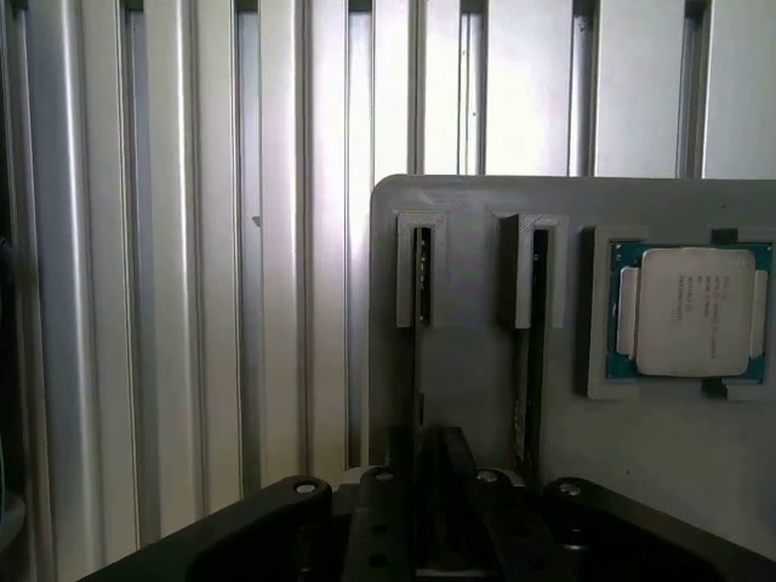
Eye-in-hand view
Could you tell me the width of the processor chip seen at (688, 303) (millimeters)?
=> About 51 mm across.
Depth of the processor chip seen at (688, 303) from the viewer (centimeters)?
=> It's 15.4 cm away.
